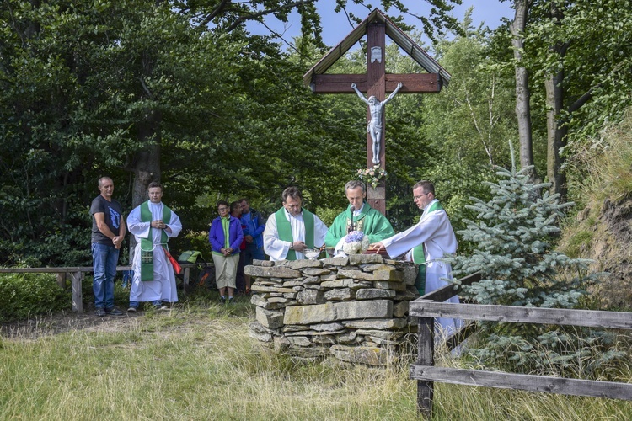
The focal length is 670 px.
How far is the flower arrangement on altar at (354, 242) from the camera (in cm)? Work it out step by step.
Edge pixels: (343, 243), (369, 243)
Physical size ≈ 25.9 cm
Size in the image = 369 − 343 = 26 px
Depth = focal length × physical size ÷ size in the image = 670 × 25.9 ÷ 26 = 667.4 cm
